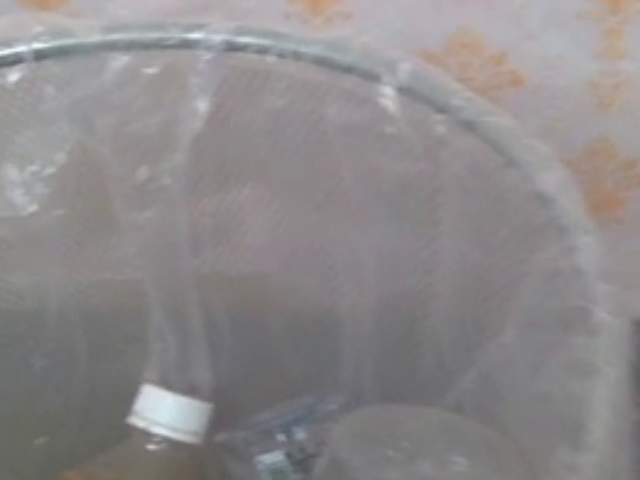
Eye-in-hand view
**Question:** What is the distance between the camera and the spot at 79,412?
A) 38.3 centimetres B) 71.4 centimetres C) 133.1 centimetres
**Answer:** A) 38.3 centimetres

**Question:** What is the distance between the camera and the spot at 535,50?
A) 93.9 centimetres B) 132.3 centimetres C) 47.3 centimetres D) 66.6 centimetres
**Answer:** C) 47.3 centimetres

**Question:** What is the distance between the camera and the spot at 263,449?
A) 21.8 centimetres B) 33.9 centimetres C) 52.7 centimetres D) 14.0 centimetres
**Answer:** B) 33.9 centimetres

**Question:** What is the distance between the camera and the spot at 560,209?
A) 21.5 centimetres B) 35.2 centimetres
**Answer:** A) 21.5 centimetres

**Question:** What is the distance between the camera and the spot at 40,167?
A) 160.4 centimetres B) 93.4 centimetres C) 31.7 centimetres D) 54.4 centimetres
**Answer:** C) 31.7 centimetres

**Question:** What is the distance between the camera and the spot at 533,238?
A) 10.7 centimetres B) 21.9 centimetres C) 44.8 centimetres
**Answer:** B) 21.9 centimetres

